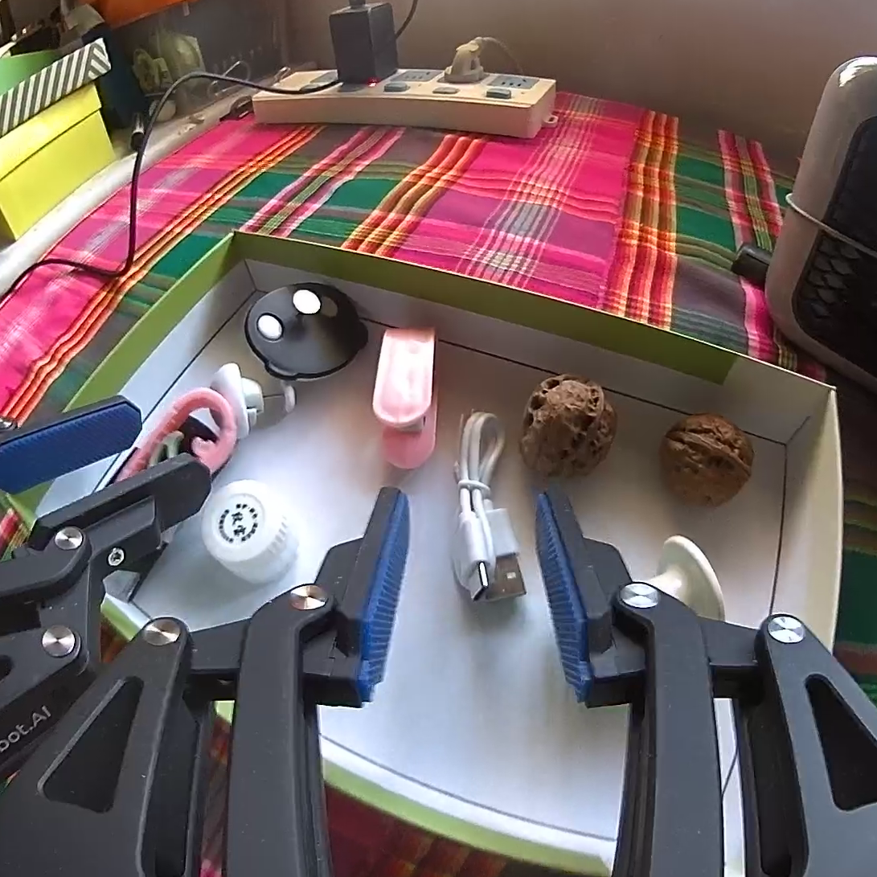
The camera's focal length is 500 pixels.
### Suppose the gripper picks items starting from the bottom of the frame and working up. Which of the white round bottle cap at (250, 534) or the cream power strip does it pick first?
The white round bottle cap.

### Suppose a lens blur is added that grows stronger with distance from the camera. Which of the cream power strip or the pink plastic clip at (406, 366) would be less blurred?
The pink plastic clip.

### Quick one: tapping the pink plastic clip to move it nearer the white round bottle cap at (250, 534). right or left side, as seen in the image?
Right.

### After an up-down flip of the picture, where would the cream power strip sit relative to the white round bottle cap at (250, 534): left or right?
Right.

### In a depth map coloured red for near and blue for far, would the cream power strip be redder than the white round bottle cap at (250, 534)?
No.

